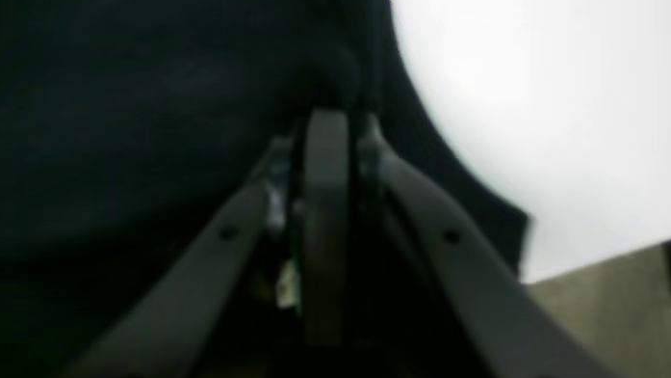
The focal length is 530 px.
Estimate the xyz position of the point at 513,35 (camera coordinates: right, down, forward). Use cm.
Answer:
(6.1, -5.2, 18.1)

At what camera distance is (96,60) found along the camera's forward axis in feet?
0.52

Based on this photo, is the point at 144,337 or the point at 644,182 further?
the point at 644,182

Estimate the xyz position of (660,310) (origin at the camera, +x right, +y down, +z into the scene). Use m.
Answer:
(0.614, 0.228, 0.988)

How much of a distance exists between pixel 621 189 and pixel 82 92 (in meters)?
0.18

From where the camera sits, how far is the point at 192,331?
0.07 m

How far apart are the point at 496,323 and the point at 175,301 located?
0.04m

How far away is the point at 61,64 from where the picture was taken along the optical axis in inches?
6.24

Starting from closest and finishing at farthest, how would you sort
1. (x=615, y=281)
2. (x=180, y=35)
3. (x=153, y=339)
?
(x=153, y=339), (x=180, y=35), (x=615, y=281)

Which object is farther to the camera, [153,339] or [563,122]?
[563,122]

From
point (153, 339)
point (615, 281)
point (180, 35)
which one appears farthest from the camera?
point (615, 281)

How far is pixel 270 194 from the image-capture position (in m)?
0.09

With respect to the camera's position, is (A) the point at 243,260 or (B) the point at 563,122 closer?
(A) the point at 243,260

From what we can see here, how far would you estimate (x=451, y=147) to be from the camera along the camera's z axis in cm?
18.3

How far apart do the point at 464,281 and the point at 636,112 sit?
149 mm

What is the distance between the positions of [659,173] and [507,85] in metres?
0.06

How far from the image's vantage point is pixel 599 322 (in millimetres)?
983

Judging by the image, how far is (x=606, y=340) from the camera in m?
0.99

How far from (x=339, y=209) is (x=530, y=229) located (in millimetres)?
117

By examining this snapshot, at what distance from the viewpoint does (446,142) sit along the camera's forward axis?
0.18m

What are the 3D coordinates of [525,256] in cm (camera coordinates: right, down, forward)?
(6.8, 2.4, 19.0)

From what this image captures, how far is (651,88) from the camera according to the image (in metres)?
0.19

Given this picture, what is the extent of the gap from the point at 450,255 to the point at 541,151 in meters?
0.12
